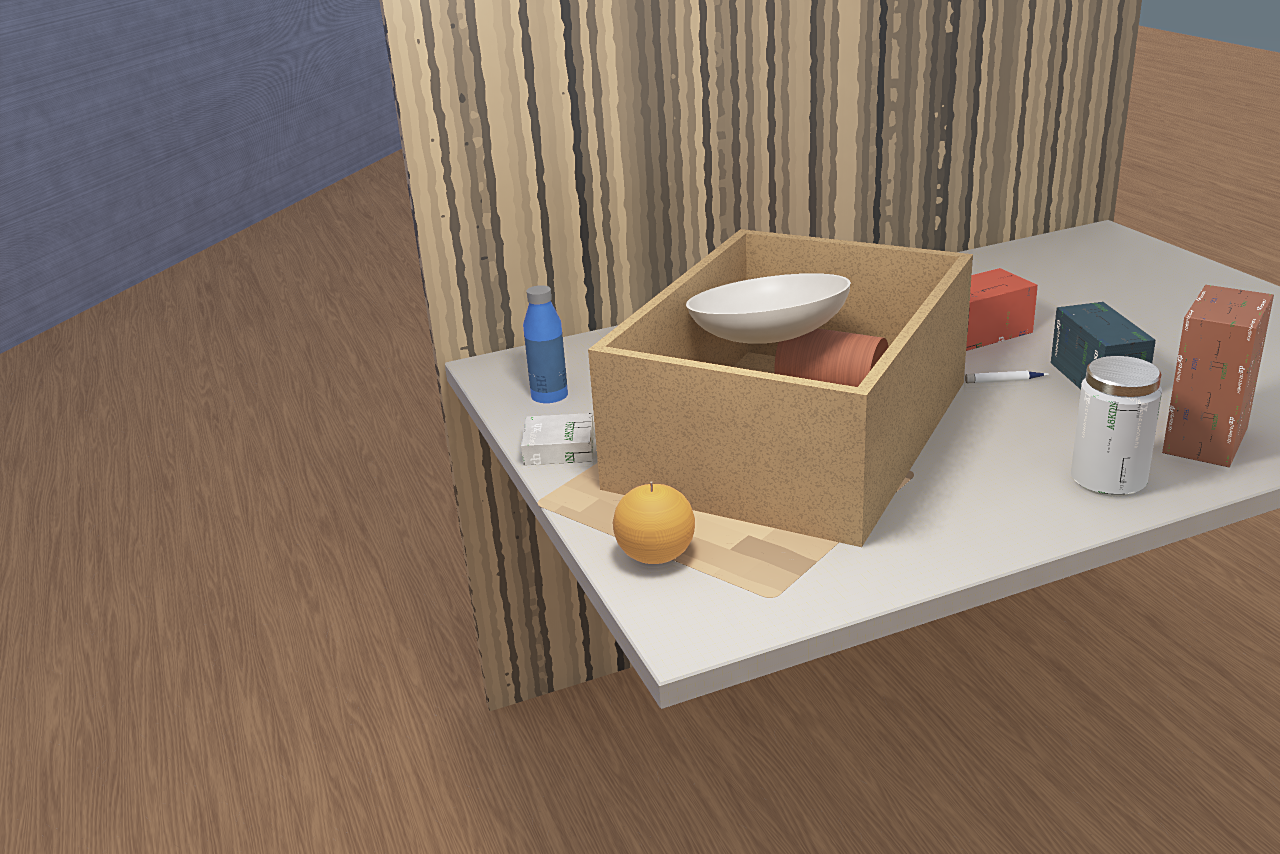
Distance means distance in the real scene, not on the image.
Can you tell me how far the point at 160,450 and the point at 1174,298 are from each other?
2192 millimetres

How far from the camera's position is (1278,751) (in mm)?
1775

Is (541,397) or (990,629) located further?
(990,629)

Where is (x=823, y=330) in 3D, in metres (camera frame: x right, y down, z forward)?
(0.213, -0.112, 1.409)

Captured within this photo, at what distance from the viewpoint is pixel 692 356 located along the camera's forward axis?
147.1 cm

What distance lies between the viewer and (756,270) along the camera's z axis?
1.571m

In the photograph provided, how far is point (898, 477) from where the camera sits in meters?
1.299

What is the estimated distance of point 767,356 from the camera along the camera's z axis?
5.304 ft

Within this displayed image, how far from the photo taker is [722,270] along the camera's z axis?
1.508 meters

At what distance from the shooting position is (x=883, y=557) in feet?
3.920

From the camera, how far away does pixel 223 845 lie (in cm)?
173.4

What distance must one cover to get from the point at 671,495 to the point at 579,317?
0.593 meters

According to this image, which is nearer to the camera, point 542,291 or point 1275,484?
point 1275,484

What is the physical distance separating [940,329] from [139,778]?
1.380 meters

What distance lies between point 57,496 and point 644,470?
6.156 ft

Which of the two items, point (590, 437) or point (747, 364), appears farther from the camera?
point (747, 364)

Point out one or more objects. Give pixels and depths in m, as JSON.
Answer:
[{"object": "bowl", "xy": [769, 299], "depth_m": 1.467}, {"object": "box", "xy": [558, 439], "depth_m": 1.395}]

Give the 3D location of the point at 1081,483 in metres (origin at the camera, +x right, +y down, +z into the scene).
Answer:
(0.466, 0.060, 1.279)
